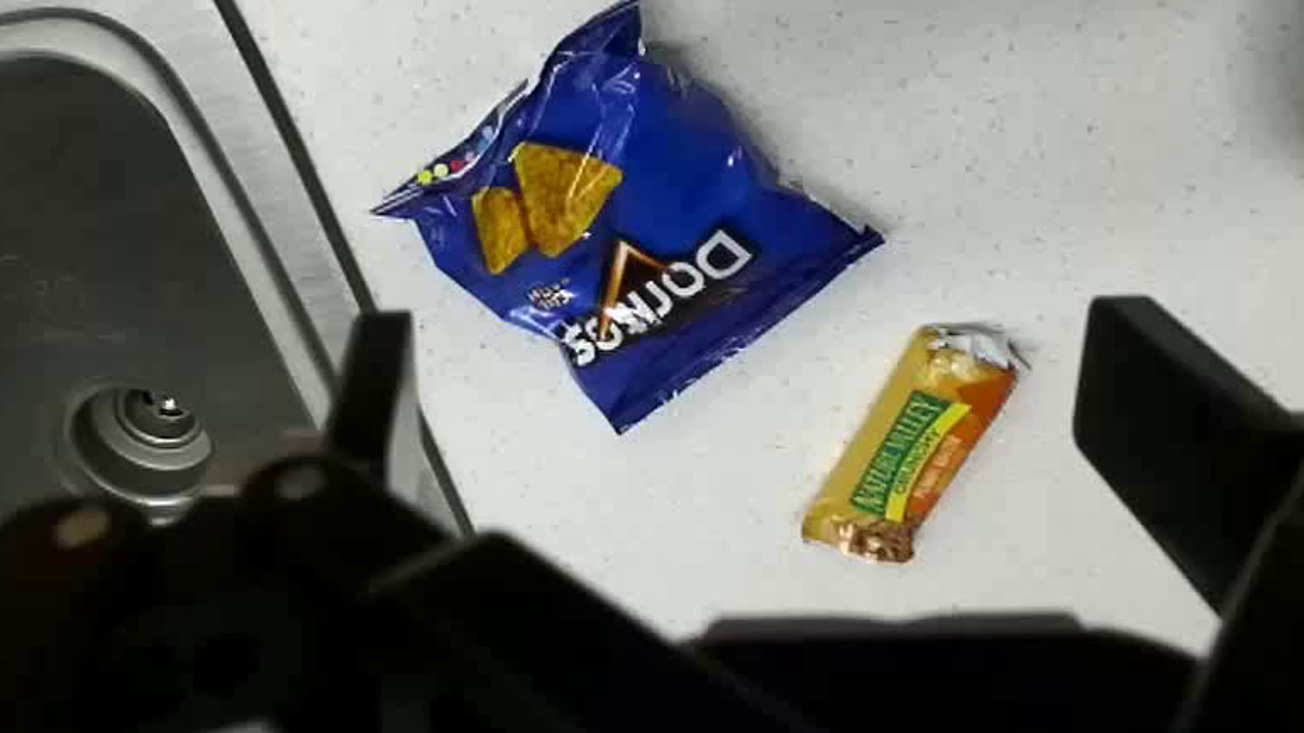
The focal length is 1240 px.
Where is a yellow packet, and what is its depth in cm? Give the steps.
Position in the image: (913, 442)
Edges: (867, 414), (959, 470)
Size in pixels = sqrt((959 - 867)^2 + (470 - 414)^2) = 108 px
True size ≈ 4.4 cm
Depth = focal length * true size / size in pixels = 1240 * 4.4 / 108 = 50.5 cm
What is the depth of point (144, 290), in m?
0.686
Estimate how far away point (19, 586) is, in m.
0.099
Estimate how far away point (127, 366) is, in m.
0.719
